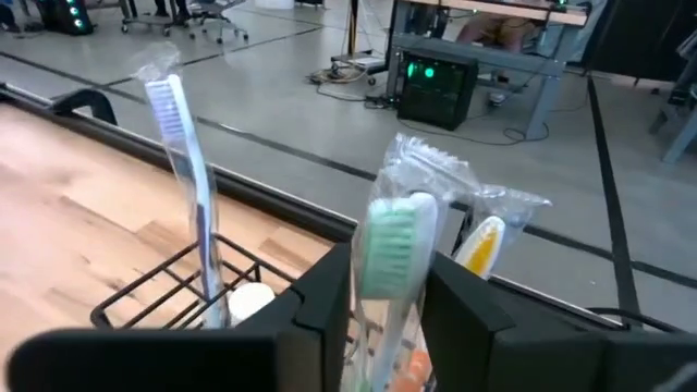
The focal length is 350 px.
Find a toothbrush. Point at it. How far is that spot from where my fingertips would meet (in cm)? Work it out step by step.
Where the fingertips would meet: at (382, 257), depth ~ 10.9 cm
Toothbrush: at (477, 254), depth ~ 13.0 cm
Ahead = object depth - fingertip depth = 13.0 - 10.9 = 2.1 cm
Right of the fingertips ~ 3.7 cm
Down from the fingertips ~ 0.3 cm
Distance = sqrt(ahead**2 + right**2 + down**2) = sqrt(2.1**2 + 3.7**2 + 0.3**2) = 4.3 cm
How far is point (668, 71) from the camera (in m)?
3.860
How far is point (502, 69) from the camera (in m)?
2.636
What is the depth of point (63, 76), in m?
2.947
